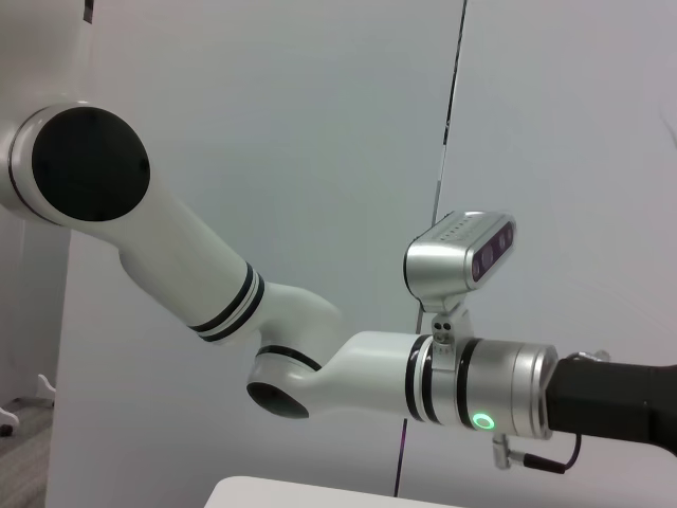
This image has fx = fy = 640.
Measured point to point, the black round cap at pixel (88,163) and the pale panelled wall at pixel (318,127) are 15 in apart.
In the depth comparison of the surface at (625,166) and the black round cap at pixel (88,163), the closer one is the black round cap at pixel (88,163).
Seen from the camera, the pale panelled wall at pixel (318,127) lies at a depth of 27 in.
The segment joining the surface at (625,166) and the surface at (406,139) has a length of 9 in.
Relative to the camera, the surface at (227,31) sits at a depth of 27 in.
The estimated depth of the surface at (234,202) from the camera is 28 in.
